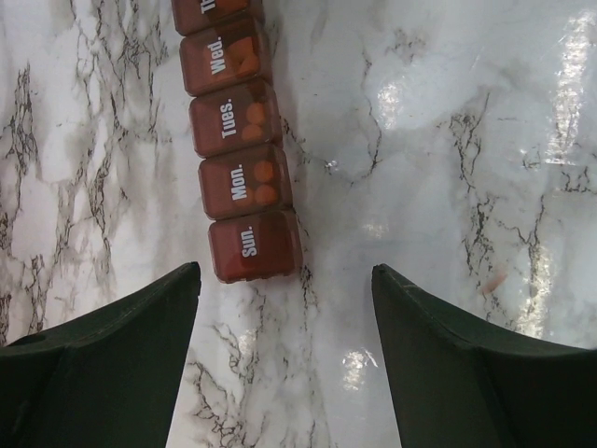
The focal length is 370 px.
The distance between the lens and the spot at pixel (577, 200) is 13.8 centimeters.
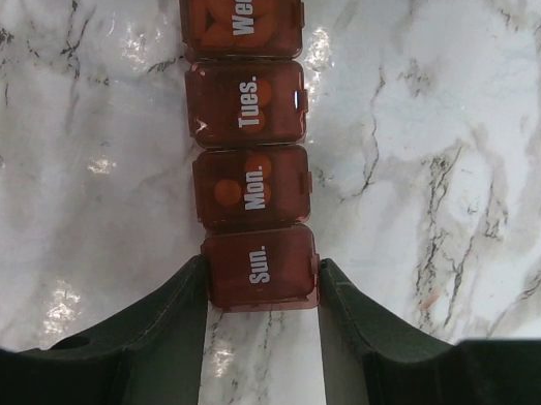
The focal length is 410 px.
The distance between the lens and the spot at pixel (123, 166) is 15.0 centimeters.
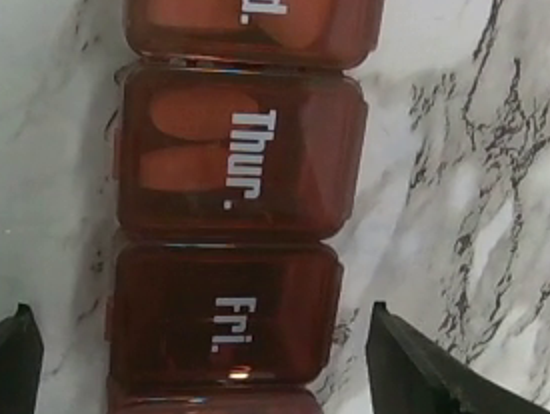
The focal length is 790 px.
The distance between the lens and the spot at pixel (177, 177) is 12.4 centimeters.
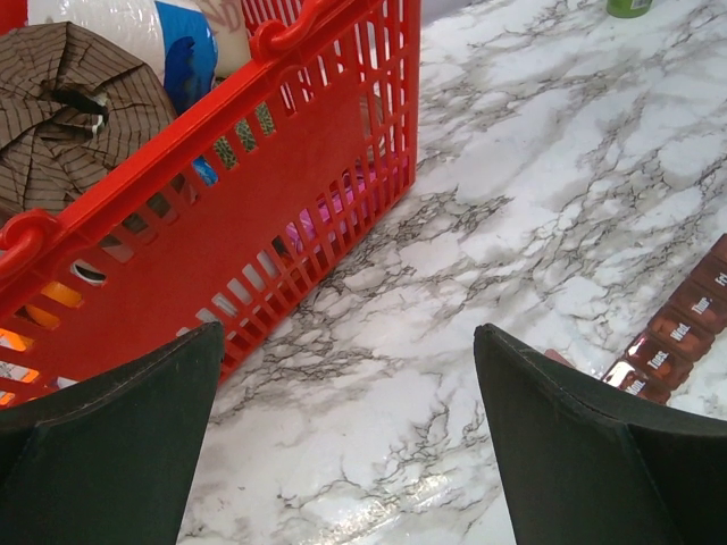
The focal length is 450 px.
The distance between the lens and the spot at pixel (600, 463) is 7.0 centimeters.
